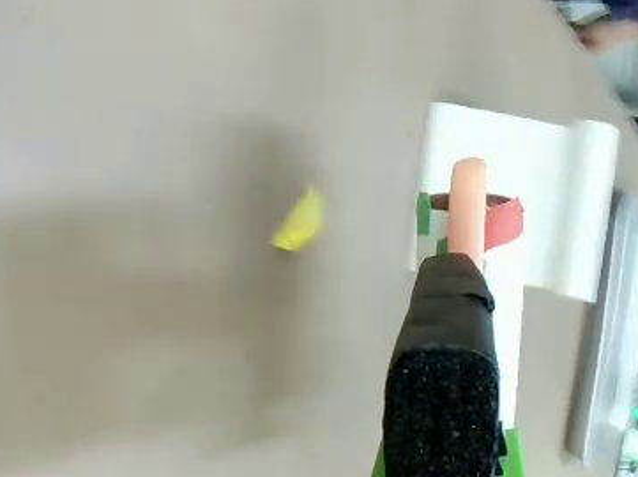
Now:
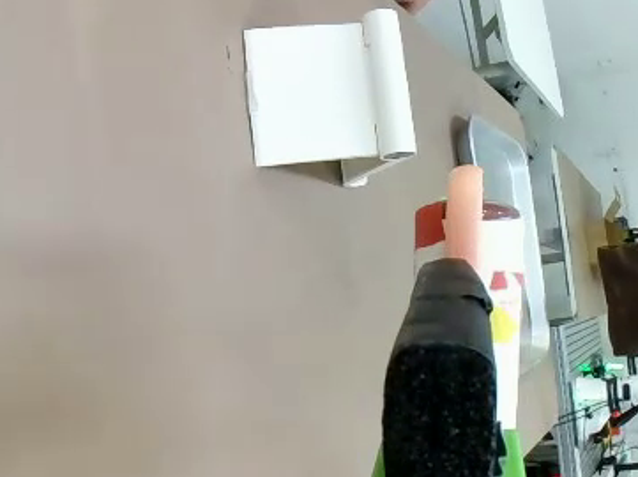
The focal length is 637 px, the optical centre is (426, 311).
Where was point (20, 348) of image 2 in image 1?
out of view
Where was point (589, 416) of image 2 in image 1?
[632, 470]
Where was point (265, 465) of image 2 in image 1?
out of view
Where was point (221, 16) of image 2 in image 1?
[415, 78]
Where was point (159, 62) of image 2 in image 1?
[332, 142]
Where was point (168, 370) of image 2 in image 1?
out of view
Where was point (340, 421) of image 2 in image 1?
out of view
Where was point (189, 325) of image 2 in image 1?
[298, 467]
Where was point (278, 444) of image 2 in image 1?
out of view
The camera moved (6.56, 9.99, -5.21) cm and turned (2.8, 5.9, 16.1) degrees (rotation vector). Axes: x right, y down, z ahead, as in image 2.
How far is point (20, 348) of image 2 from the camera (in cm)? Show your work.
Same point in image 1: out of view, so can't triangulate
Depth by eye ~ 23.7 cm
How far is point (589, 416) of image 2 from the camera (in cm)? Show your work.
Same point in image 1: (632, 470)
Lens distortion: too large to triangulate
Depth by eye ~ 234.2 cm
